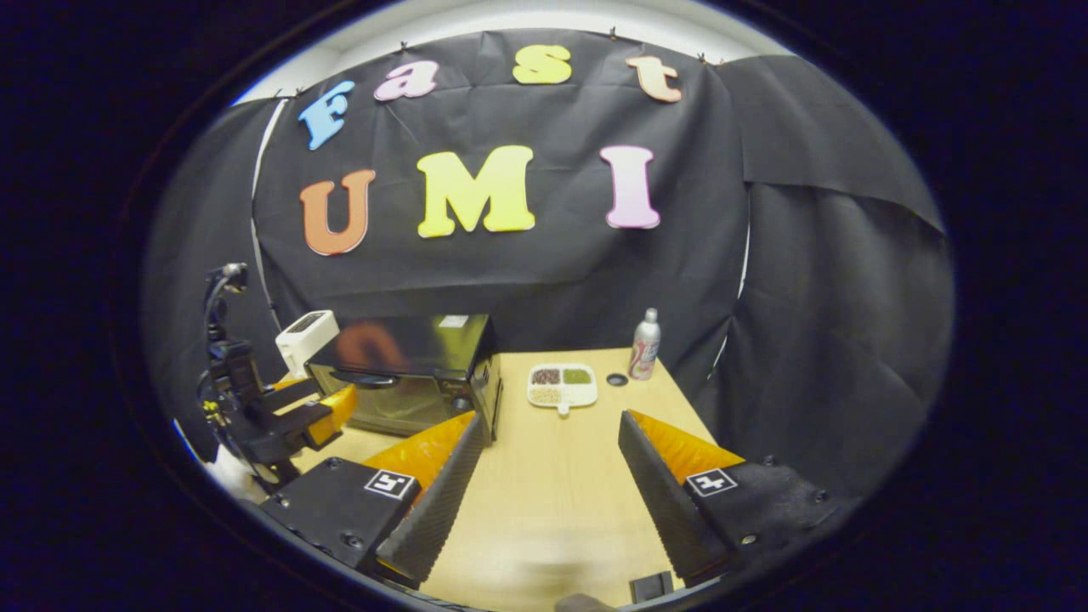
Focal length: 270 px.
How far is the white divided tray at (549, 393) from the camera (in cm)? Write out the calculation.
True size ≈ 15.6 cm
Edge pixels: (527, 389), (597, 389)
Apparent size = 597 − 527 = 70 px
Distance = focal length × true size ÷ apparent size = 270 × 15.6 ÷ 70 = 60.2 cm
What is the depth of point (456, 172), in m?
0.656
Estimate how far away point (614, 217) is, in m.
0.703
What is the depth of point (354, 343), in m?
0.423
